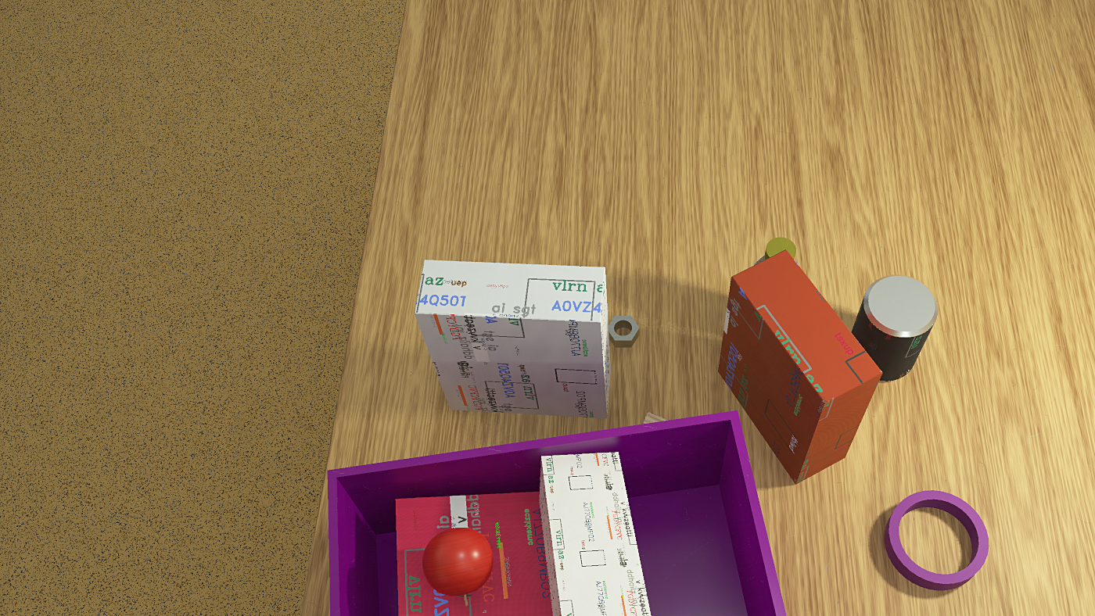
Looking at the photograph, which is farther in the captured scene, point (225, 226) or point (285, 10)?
point (285, 10)

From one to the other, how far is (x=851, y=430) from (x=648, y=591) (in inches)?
10.12

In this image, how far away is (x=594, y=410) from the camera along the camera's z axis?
1142 millimetres

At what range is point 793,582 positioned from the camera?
1.054 meters

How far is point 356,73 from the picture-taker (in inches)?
106.78

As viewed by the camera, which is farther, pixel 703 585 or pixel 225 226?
pixel 225 226

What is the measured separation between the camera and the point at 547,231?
1288 mm

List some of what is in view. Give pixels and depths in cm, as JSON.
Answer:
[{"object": "box", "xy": [518, 336], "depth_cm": 101.0}]

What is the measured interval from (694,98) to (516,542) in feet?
2.177

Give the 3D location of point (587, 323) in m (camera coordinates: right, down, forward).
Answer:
(0.037, 0.014, 0.974)

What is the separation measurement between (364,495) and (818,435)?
435 mm

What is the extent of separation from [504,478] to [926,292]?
1.541 feet

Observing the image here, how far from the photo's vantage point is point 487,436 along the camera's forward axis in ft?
3.800

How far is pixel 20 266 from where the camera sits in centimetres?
248.5

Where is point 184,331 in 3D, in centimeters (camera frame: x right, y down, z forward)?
(-81.2, 5.2, 236.1)

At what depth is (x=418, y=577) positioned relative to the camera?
95.7 centimetres

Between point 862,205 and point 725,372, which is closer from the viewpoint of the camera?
point 725,372

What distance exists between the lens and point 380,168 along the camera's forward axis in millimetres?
1357
